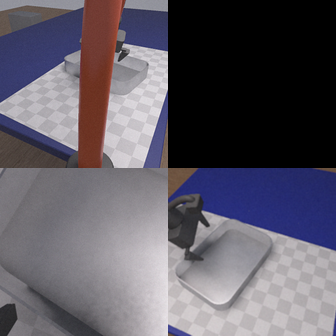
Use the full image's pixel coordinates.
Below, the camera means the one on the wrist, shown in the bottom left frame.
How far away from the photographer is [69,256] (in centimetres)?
25.2

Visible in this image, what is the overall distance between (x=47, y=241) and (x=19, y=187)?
6.8cm

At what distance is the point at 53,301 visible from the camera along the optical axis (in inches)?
9.85

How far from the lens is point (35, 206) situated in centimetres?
27.2

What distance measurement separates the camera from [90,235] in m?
0.248

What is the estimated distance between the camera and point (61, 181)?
267 millimetres

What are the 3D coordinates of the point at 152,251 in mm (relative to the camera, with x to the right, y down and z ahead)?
(71, -1, 227)

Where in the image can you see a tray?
(130, 244)

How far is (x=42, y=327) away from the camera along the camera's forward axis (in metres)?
0.253

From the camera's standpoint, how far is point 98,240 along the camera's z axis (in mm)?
245

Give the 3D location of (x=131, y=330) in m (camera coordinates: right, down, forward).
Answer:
(0.048, 0.079, 0.223)

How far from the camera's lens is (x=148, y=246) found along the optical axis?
9.01 inches
